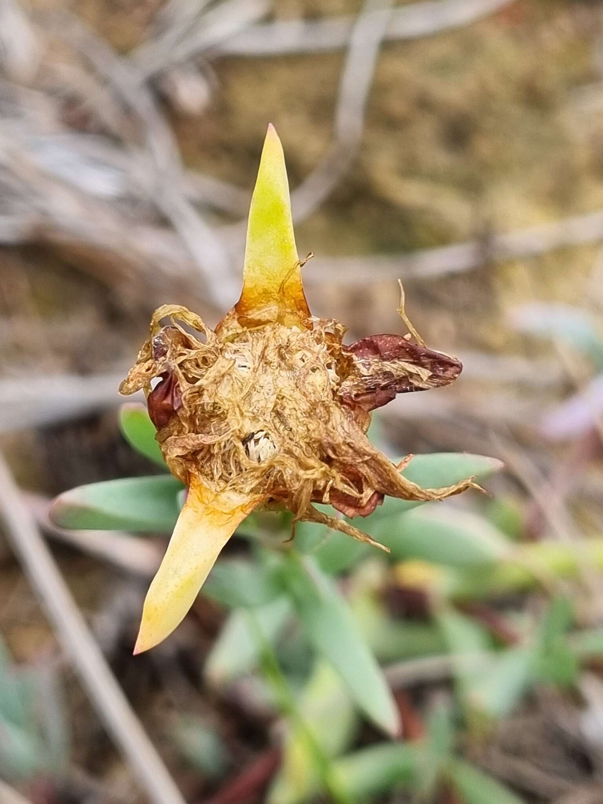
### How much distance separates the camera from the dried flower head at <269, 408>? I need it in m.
0.078 m.

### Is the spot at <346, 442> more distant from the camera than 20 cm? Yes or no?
No.

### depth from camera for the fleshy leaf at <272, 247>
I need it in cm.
7.9 cm.

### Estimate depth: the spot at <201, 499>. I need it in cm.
7.4 cm.

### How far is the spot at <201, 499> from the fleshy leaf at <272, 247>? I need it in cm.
1.8 cm.

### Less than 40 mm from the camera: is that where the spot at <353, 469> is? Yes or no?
No.

